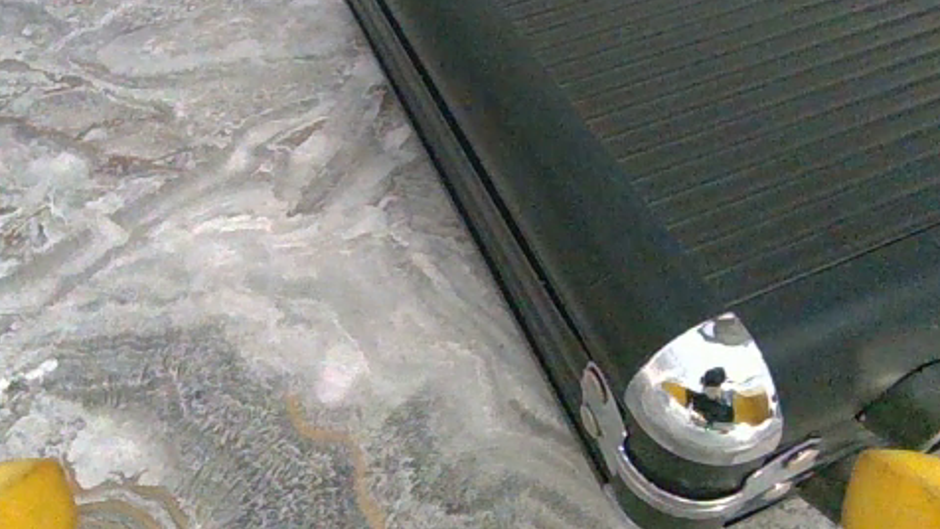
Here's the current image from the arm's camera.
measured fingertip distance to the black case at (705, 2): 11 cm
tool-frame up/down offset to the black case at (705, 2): 4 cm up
